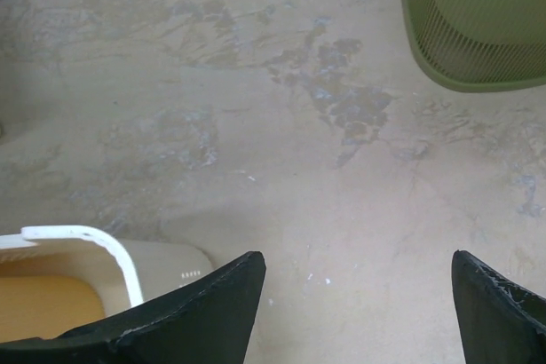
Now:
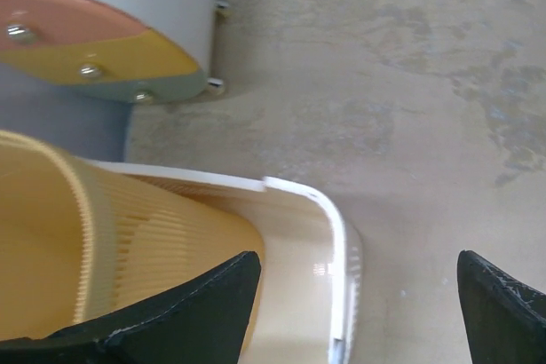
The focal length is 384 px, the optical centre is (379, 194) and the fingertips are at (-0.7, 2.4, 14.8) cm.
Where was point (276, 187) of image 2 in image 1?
[40, 237]
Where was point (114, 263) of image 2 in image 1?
out of view
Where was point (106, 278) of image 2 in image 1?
out of view
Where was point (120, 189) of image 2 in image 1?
out of view
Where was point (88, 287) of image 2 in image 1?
out of view
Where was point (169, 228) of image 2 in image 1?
out of view
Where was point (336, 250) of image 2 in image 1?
[129, 290]
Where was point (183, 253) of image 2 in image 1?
out of view
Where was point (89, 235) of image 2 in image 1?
out of view
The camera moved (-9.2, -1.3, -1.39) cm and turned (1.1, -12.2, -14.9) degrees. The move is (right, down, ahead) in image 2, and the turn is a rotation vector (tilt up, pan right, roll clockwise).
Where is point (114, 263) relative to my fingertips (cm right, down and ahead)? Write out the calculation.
Match in image 1: out of view, so can't triangulate
Estimated depth ~ 23.1 cm
Right of the camera ~ -16.2 cm
Down from the camera ~ 4.2 cm
Offset = (right, down, depth) - fingertips = (-16.2, 4.2, 23.1) - (-0.7, 2.4, 14.8) = (-15.5, 1.8, 8.3) cm
Would the fingertips close on that exact spot? no
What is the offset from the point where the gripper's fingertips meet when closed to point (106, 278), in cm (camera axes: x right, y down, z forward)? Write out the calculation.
Match in image 1: out of view, so can't triangulate
Estimated depth ~ 22.4 cm
Right of the camera ~ -16.2 cm
Down from the camera ~ 4.9 cm
Offset = (right, down, depth) - fingertips = (-16.2, 4.9, 22.4) - (-0.7, 2.4, 14.8) = (-15.5, 2.5, 7.6) cm
Would the fingertips close on that exact spot? no
